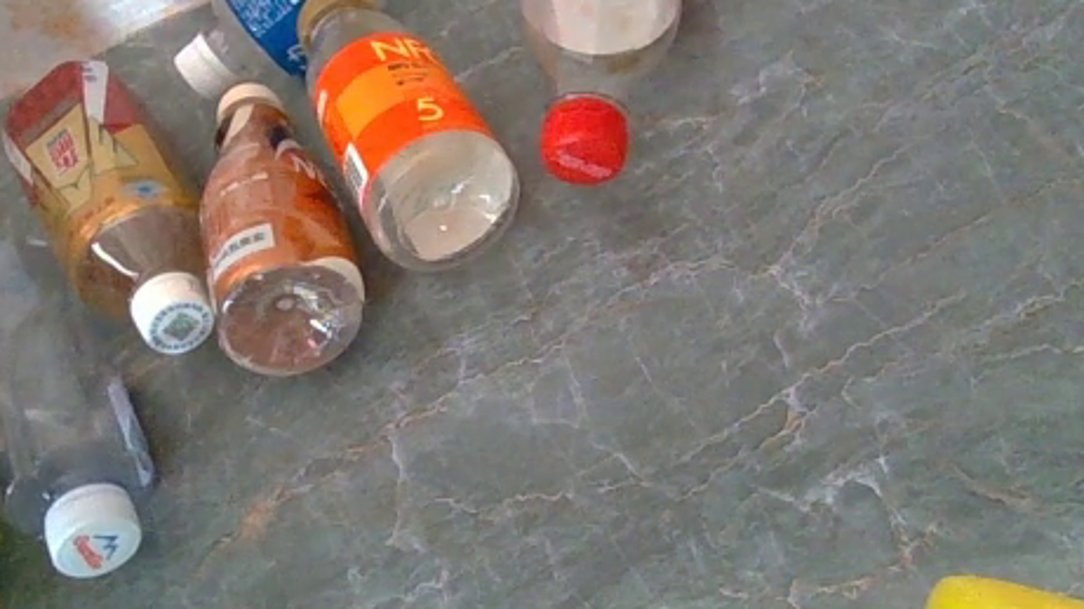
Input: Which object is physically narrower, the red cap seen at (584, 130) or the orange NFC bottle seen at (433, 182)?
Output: The red cap
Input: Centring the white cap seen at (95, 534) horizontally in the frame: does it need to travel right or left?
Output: Right
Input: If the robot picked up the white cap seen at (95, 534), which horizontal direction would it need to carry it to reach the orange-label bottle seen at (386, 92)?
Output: Right
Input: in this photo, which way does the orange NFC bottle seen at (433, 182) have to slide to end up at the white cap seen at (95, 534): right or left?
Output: Left
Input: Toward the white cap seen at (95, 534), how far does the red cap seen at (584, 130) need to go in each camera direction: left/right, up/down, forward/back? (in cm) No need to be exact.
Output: Left 17 cm / down 14 cm / forward 2 cm
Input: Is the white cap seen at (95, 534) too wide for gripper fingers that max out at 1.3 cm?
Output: Yes
